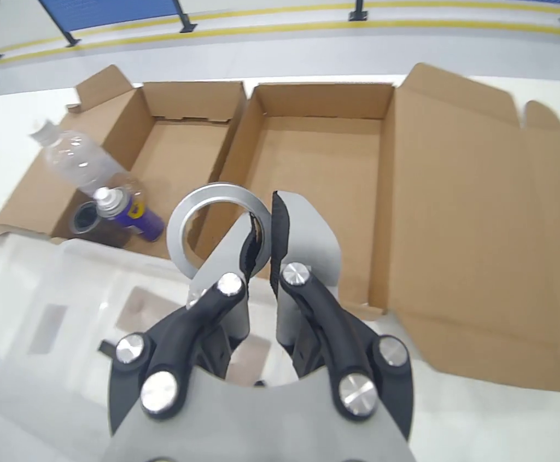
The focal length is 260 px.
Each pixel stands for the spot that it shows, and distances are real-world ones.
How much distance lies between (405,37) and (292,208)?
2.205 meters

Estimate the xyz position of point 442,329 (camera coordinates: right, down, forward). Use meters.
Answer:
(0.152, 0.092, 0.251)

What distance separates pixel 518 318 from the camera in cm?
27.4

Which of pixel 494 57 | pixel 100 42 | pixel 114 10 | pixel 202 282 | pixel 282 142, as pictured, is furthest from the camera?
pixel 100 42

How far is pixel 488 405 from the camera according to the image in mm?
267

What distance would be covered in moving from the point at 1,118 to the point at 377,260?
1.007 metres

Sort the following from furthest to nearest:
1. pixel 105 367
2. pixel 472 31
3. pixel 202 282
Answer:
pixel 472 31
pixel 105 367
pixel 202 282

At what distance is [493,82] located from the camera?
42.0 cm

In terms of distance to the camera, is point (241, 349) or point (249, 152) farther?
point (249, 152)

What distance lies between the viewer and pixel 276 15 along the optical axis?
1.975 metres

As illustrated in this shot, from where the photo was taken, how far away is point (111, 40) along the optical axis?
90.96 inches

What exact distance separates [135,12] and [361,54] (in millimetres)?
2106

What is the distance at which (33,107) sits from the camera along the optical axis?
609 mm

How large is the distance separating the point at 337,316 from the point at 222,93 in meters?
0.450

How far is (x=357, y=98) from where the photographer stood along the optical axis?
0.397 metres

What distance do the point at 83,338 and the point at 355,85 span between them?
0.540 meters

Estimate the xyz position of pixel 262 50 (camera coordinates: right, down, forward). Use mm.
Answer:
(-123, -1361, 1864)

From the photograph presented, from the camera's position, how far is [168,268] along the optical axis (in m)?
0.277

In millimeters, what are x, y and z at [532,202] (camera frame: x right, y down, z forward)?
(319, -36, 329)

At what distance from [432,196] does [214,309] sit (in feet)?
0.997

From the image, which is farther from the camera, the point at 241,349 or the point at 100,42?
the point at 100,42

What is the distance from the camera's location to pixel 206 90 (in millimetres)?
430

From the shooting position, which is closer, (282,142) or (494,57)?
(282,142)
